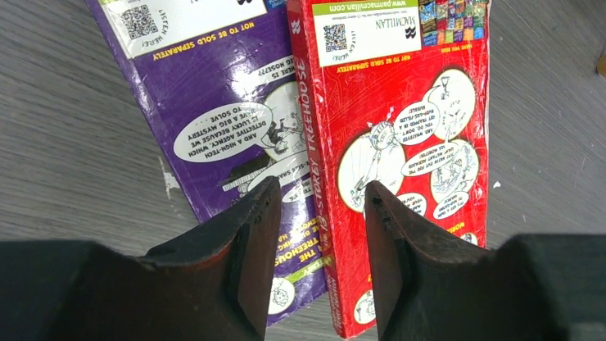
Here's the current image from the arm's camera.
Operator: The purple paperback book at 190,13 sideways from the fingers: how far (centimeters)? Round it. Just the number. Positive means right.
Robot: -6
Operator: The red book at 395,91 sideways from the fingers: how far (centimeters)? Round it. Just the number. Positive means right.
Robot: 4
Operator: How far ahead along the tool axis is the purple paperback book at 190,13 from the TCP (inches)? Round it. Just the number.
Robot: 3
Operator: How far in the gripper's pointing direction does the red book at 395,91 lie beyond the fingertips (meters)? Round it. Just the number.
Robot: 0.07
